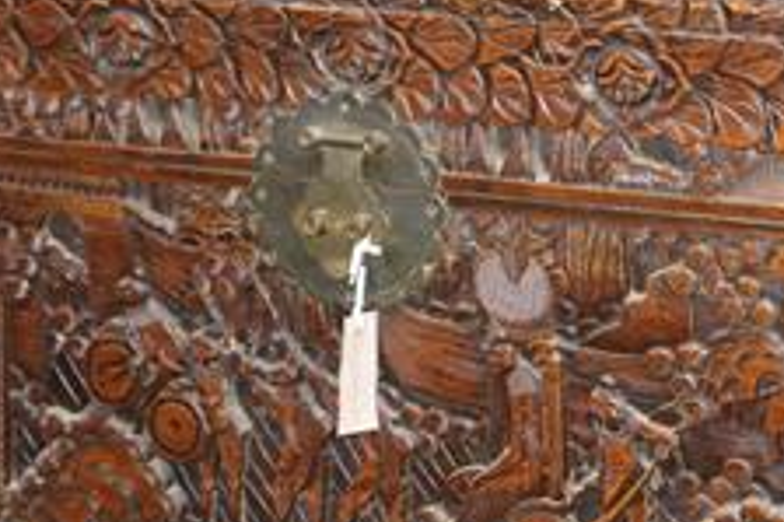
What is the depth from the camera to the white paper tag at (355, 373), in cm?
310.2
